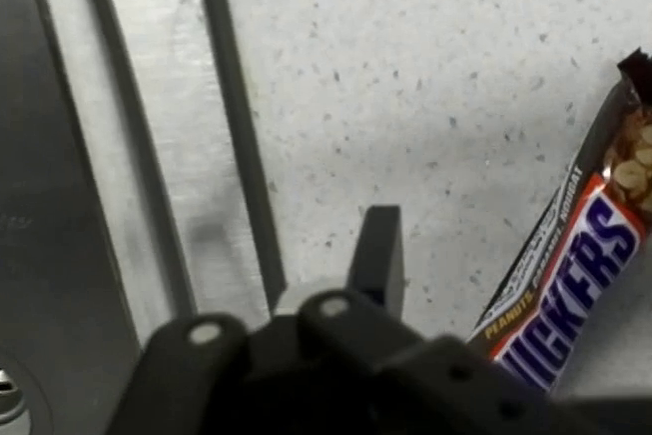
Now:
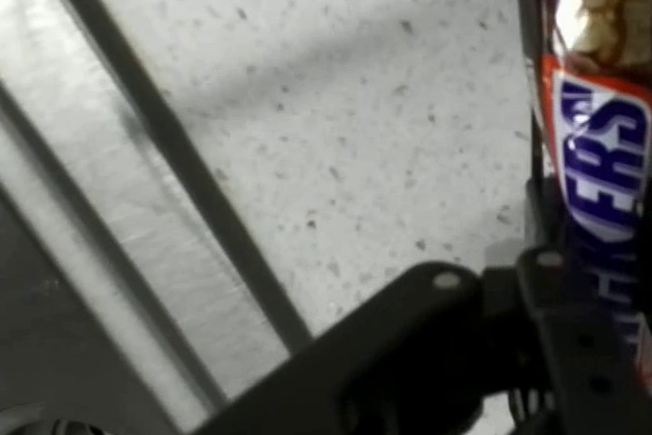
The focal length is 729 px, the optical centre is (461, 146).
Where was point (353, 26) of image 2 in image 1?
[415, 110]
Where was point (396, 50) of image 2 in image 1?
[439, 136]
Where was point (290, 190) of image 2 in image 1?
[321, 213]
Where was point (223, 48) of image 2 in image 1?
[312, 95]
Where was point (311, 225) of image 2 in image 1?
[327, 244]
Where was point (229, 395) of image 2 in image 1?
hidden
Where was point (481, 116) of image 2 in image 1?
[483, 200]
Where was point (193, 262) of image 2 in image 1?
[226, 247]
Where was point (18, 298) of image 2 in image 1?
out of view
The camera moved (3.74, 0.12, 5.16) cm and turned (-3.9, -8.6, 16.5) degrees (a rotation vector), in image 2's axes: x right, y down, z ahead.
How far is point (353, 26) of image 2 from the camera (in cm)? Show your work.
Same point in image 1: (415, 110)
Lens distortion: small
Without the rotation = (415, 110) rotated by (3.9, 8.6, -16.5) degrees = (508, 60)
Disparity in x = 508 − 353 = 155 px
Pixels from centre = 508 − 461 = 47 px
Depth = (focal length × move right − pixels from centre × move ahead) ÷ disparity = (729 × 3.74 − 47 × 5.16) ÷ 155 = (2726.46 − 242.52) ÷ 155 = 2483.94 ÷ 155 = 16.0 cm
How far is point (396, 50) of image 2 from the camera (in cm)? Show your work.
Same point in image 1: (439, 136)
Lens distortion: small
Without the rotation = (439, 136) rotated by (3.9, 8.6, -16.5) degrees = (538, 78)
Disparity in x = 538 − 396 = 142 px
Pixels from centre = 538 − 461 = 77 px
Depth = (focal length × move right − pixels from centre × move ahead) ÷ disparity = (729 × 3.74 − 77 × 5.16) ÷ 142 = (2726.46 − 397.32) ÷ 142 = 2329.14 ÷ 142 = 16.4 cm
